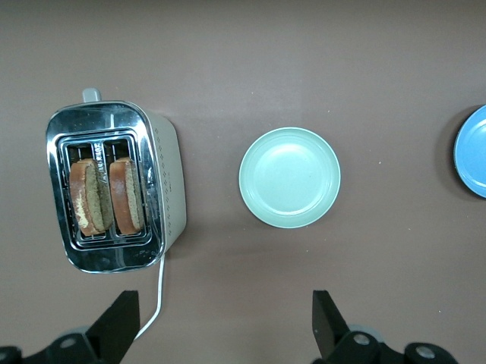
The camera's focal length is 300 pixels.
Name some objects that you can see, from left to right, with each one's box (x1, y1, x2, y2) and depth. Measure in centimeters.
silver toaster: [46, 89, 186, 273]; 40.7 cm
bread slice: [69, 158, 113, 236]; 38.6 cm
bread slice: [109, 158, 144, 234]; 37.7 cm
mint green plate: [239, 127, 341, 228]; 59.0 cm

